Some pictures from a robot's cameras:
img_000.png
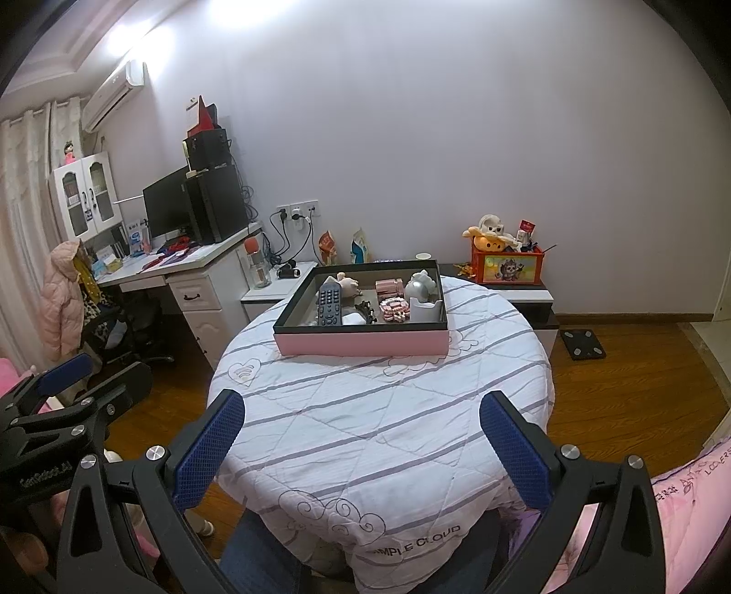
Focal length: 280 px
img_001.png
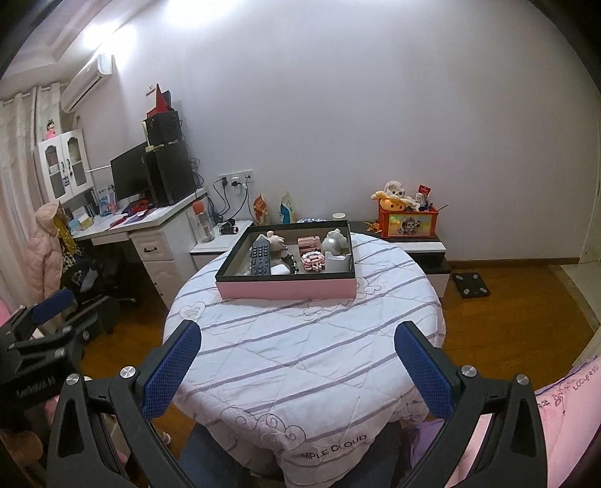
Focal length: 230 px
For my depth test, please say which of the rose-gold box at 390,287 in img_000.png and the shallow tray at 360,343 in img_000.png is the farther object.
The rose-gold box is more distant.
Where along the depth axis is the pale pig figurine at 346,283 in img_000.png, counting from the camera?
That's 0.576 meters.
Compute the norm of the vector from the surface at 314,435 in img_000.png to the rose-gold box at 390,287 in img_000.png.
It's about 0.317 meters.
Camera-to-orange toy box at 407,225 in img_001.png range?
Close to 1.161 meters.
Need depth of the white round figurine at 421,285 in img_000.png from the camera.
0.530 meters, roughly.
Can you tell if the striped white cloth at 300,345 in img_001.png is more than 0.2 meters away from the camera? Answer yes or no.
yes
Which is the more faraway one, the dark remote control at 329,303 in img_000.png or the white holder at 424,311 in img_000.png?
The dark remote control is further.
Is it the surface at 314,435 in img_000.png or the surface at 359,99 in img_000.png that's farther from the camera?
The surface at 359,99 in img_000.png is farther.
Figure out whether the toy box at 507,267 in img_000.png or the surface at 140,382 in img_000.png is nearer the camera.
the surface at 140,382 in img_000.png
